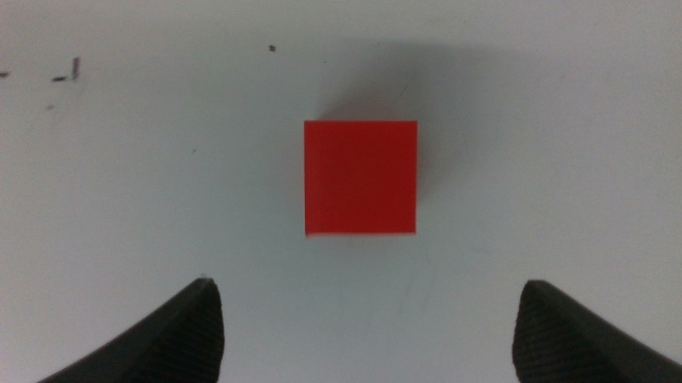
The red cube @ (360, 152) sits 0.099 metres from the gripper's fingertips.
